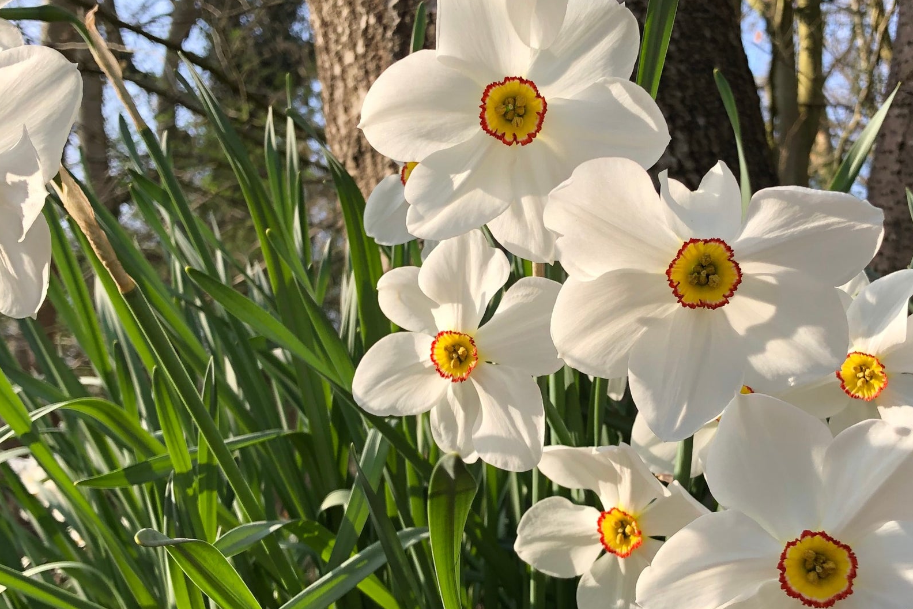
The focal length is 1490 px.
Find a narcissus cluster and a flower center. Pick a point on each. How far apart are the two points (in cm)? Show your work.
Narcissus cluster: pixel (645, 273), depth ≈ 26.8 cm
Flower center: pixel (817, 570), depth ≈ 26.8 cm
Gap in the image plane ≈ 6.2 cm
Depth gap = 26.8 - 26.8 = 0.0 cm
Straight-line distance = √(gap in the image plane² + depth gap²) = √(6.2² + 0.0²) = 6.2 cm
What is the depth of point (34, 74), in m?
0.256
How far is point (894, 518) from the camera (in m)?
0.263
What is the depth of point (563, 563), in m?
0.332
